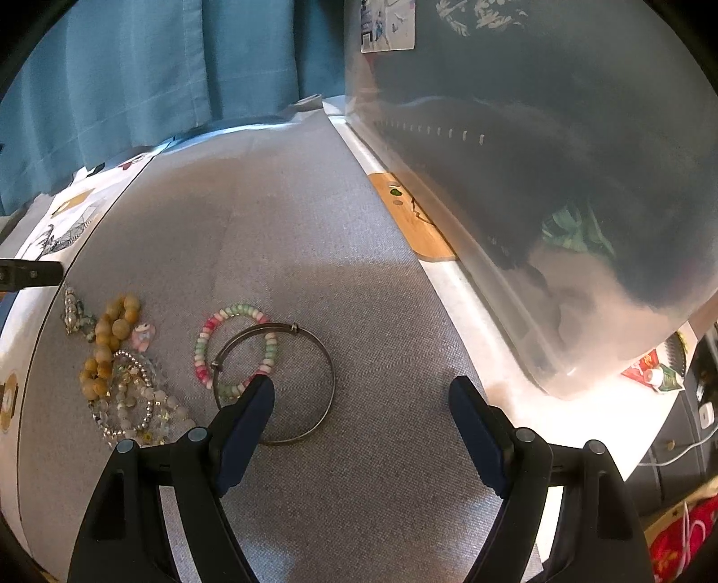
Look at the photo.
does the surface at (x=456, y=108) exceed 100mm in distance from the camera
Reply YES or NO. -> YES.
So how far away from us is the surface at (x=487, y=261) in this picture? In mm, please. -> The depth is 167mm.
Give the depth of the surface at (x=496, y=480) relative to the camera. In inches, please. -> Roughly 2.4in.
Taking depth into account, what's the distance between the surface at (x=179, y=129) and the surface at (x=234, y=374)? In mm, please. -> Around 469mm.
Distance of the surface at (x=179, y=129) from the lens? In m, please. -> 0.333m or so.
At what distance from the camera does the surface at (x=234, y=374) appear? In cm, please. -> Depth: 12.8cm.
